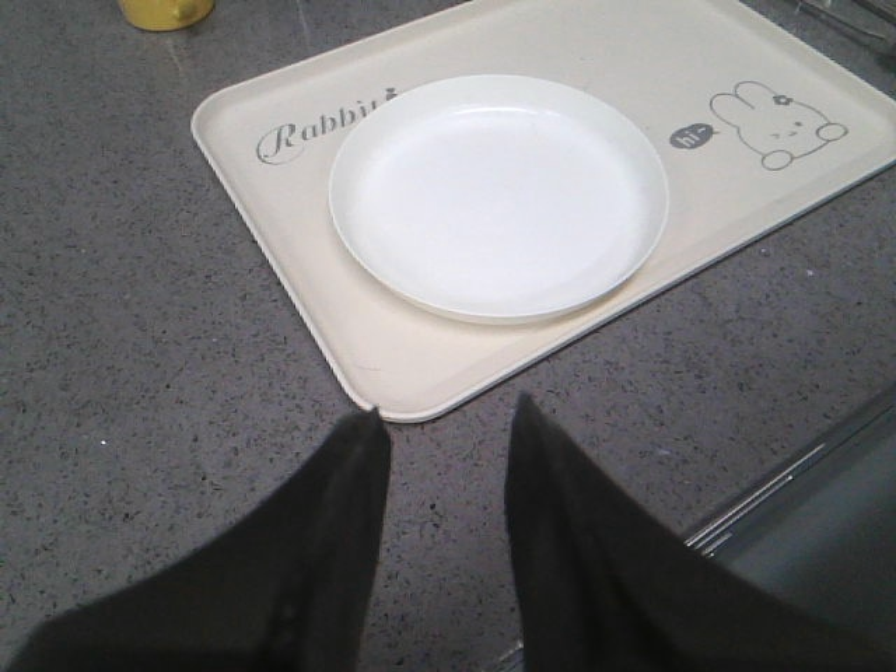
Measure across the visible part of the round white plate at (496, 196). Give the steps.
Actual size ≈ 18.1 cm
Edges: (331, 199), (667, 199)
Size in the image = 667 - 331 = 336 px
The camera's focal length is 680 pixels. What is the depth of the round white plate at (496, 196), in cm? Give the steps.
Distance from the camera = focal length * actual size / size in the image = 680 * 18.1 / 336 = 36.6 cm
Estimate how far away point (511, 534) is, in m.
0.116
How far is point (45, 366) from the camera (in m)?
0.333
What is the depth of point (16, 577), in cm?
27.6
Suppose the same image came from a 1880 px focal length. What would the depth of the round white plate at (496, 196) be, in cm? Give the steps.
Distance from the camera = focal length * actual size / size in the image = 1880 * 18.1 / 336 = 101.3 cm
